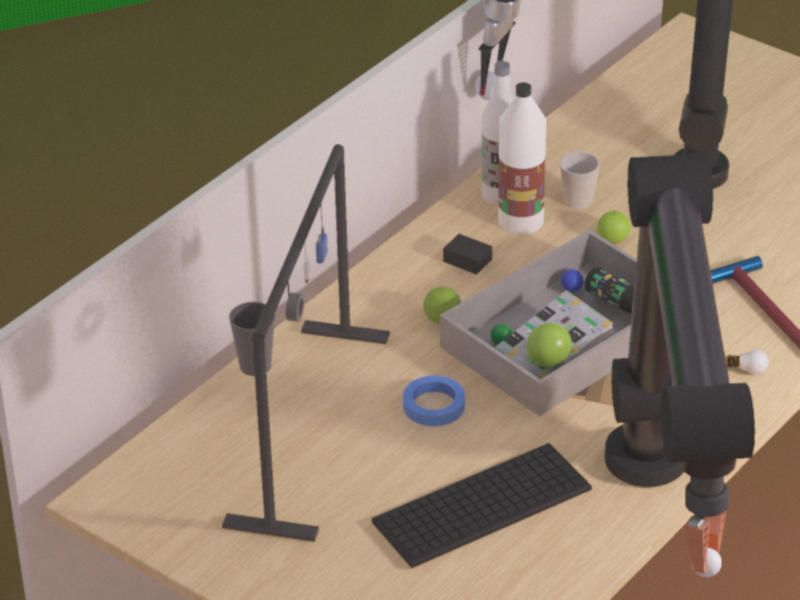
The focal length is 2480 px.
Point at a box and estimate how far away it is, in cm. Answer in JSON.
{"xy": [467, 253], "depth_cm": 468.7}
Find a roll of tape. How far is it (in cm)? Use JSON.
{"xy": [438, 414], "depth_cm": 434.2}
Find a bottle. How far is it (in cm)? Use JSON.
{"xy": [610, 288], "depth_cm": 455.4}
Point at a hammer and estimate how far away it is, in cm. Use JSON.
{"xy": [757, 293], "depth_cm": 459.5}
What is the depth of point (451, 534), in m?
4.115
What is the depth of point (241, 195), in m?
4.426
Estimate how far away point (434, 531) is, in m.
4.121
